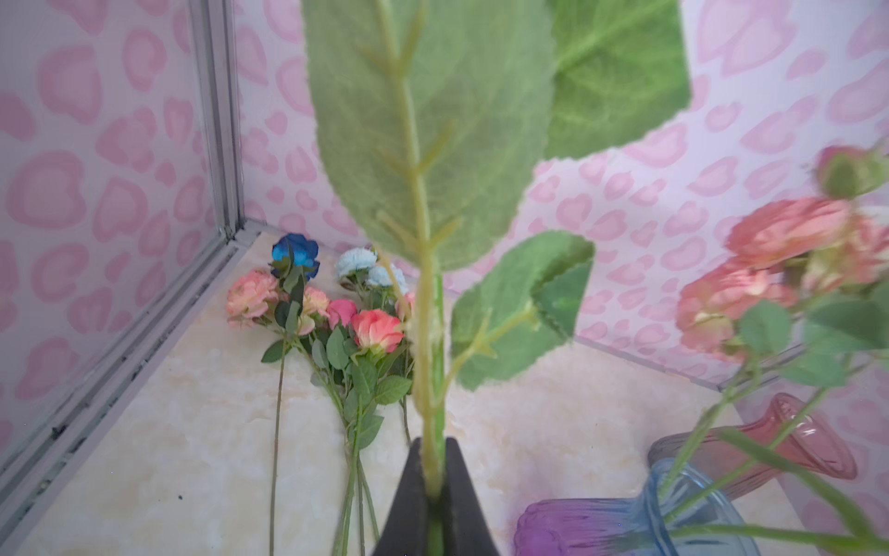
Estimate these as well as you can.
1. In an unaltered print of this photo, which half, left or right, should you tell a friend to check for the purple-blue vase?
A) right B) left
A)
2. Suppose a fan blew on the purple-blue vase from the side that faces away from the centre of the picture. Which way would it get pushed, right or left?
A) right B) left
B)
